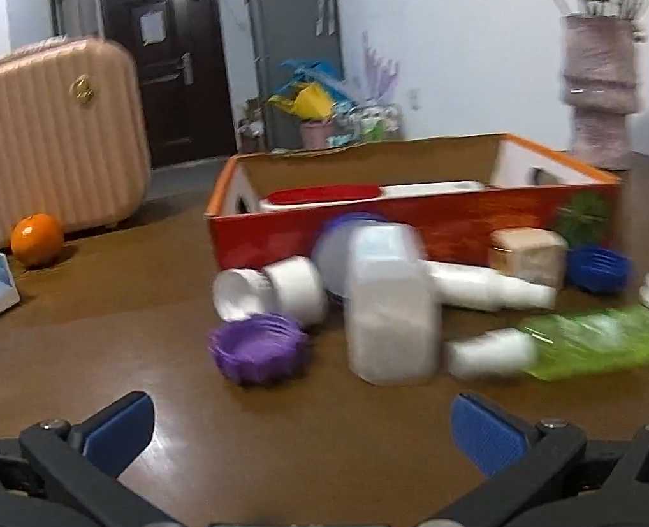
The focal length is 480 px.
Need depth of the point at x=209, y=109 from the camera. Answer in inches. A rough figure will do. The camera is 178 inches from the point at x=209, y=109.
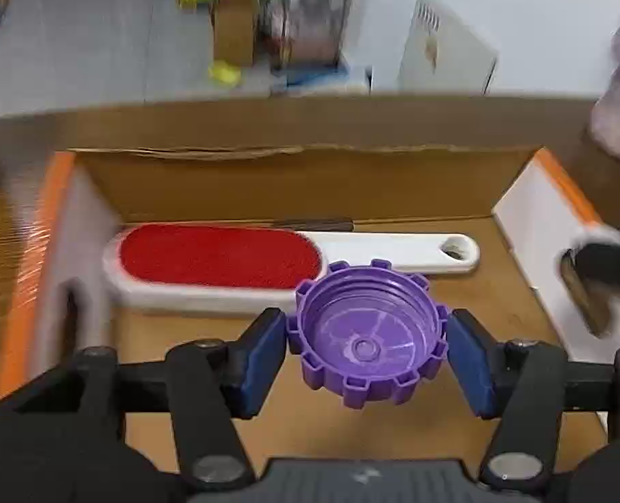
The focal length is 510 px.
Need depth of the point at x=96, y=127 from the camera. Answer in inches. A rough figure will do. The camera is 16 inches from the point at x=96, y=127.
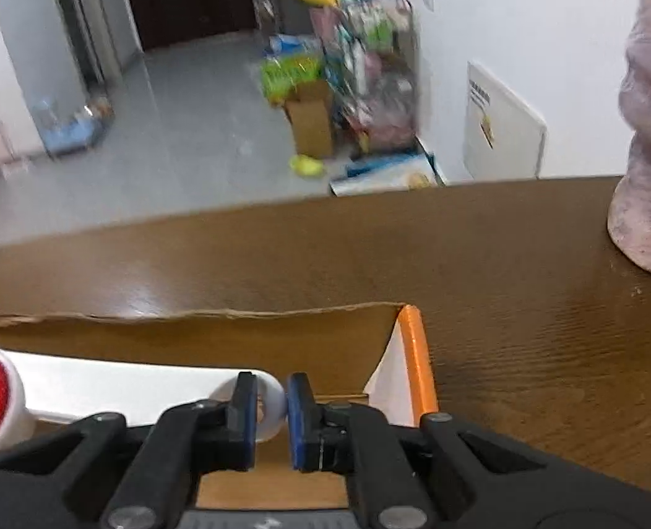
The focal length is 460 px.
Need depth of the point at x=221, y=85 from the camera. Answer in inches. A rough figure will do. The camera is 115 inches from the point at x=221, y=85.
